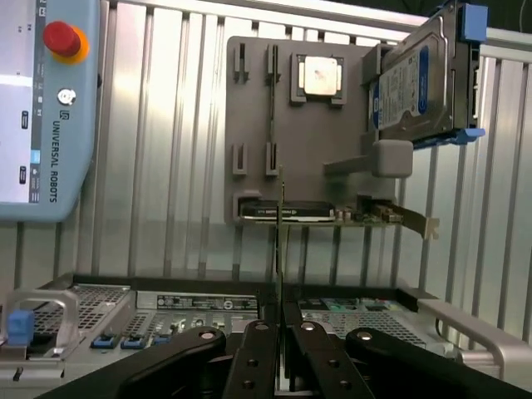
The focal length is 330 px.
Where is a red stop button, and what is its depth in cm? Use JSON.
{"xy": [61, 39], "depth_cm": 29.5}
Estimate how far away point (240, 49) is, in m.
0.361
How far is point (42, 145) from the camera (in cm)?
31.5
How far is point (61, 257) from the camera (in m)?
0.359
